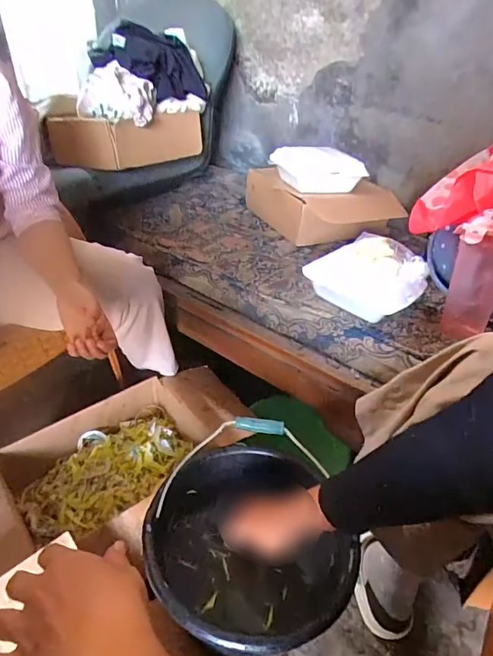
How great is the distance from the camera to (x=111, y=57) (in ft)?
2.70

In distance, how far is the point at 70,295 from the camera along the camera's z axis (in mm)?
609

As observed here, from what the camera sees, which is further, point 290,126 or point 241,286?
point 290,126

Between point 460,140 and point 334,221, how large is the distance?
338 millimetres

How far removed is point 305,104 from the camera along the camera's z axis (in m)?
1.09

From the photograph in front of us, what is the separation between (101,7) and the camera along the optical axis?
129.5 cm

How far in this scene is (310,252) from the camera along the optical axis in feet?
3.07

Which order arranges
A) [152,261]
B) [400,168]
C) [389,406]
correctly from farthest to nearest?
1. [400,168]
2. [152,261]
3. [389,406]

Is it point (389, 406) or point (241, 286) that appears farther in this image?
point (241, 286)

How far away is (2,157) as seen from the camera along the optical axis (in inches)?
25.62

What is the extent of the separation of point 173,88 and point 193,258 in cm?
36.0

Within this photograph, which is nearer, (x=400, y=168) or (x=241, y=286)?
(x=241, y=286)

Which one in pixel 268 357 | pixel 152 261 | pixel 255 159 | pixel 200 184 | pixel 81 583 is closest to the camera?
pixel 81 583

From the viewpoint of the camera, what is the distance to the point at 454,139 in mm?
930

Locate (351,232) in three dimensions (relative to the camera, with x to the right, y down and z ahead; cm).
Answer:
(22.1, -20.2, 91.5)

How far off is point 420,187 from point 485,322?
17.79 inches

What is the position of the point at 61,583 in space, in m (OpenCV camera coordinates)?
(-0.116, 0.161, 0.272)

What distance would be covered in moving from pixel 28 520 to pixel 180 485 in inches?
12.14

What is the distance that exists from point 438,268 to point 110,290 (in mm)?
624

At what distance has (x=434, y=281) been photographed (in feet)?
2.78

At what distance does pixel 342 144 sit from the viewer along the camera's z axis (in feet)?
3.66

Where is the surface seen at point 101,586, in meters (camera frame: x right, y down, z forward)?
(-0.086, 0.154, 0.258)

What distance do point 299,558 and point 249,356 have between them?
0.36 metres
